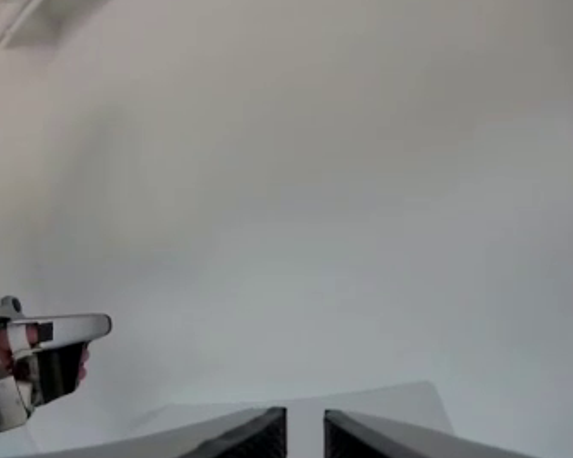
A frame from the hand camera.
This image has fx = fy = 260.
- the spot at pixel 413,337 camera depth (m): 0.50
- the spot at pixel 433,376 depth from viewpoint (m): 0.47
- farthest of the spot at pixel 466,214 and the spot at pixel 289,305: spot at pixel 289,305
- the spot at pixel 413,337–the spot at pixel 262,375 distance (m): 0.39
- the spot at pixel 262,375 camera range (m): 0.59
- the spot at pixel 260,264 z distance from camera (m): 0.61
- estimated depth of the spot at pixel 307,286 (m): 0.58
